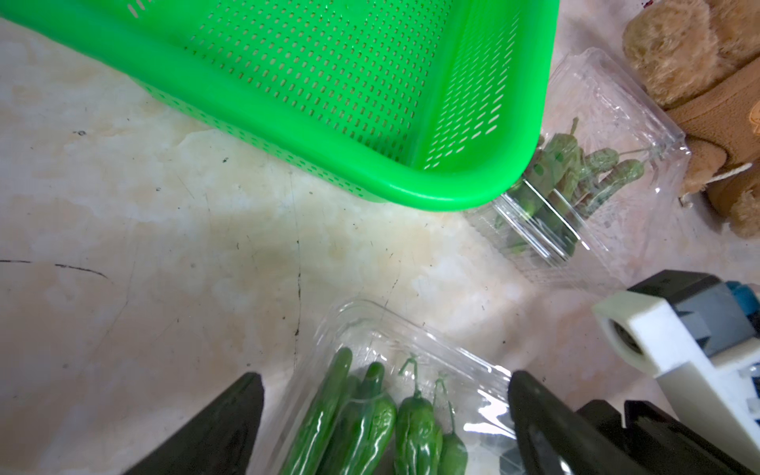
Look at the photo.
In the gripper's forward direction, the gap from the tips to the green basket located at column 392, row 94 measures 7.5 inches.
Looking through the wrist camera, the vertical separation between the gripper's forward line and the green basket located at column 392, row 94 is 3.4 inches up.
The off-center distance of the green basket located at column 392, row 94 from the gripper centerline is 0.3 inches to the right.
